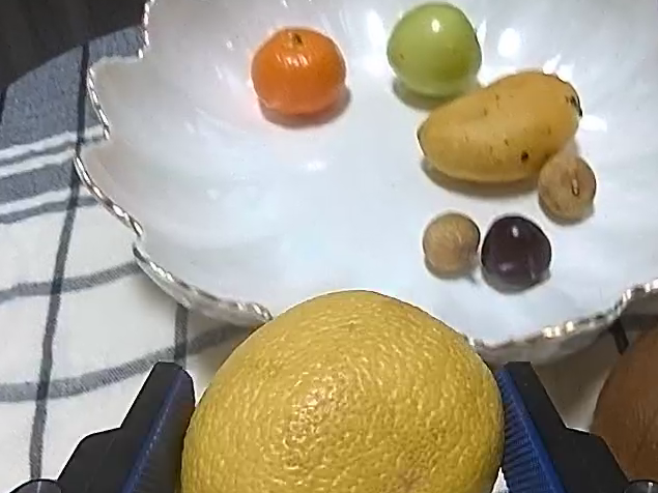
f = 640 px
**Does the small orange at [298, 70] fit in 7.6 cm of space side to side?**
Yes

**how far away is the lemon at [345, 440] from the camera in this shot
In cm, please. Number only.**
8.9

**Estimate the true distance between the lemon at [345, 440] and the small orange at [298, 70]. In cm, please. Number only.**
24.0

